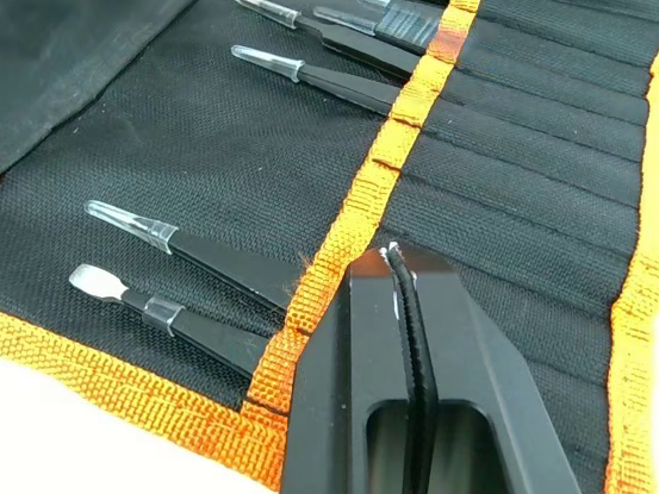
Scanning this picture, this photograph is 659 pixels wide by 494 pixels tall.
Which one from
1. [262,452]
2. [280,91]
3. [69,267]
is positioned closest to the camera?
[262,452]

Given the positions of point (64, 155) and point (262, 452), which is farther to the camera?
point (64, 155)

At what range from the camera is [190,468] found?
0.092 meters

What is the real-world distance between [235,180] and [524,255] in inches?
3.01

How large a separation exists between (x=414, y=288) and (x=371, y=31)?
0.114m

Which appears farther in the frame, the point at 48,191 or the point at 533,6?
the point at 533,6

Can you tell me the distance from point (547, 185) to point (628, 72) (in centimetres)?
5.5

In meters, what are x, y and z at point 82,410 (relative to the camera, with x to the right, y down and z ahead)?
(-0.051, 0.034, 0.098)

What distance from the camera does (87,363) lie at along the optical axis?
0.101 m

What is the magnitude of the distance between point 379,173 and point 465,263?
1.30 inches

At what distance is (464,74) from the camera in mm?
143

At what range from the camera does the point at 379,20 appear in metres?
0.156

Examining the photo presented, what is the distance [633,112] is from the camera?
13.4cm

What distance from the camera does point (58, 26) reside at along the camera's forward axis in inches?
5.94

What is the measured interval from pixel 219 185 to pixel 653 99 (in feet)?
0.440

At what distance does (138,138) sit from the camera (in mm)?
134

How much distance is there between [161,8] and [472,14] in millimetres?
108

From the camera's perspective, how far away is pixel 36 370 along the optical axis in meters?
0.101

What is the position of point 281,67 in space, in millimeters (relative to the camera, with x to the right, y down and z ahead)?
(-15, -57, 144)

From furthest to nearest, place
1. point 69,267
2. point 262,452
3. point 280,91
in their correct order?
point 280,91 → point 69,267 → point 262,452

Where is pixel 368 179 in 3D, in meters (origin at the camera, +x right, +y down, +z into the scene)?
(0.010, -0.018, 0.123)

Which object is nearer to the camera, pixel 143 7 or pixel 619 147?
pixel 619 147

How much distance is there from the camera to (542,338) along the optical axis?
10.3 centimetres
